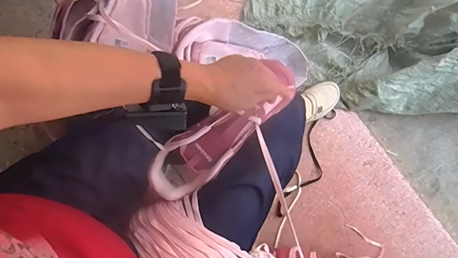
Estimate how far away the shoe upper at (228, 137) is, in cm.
48.5
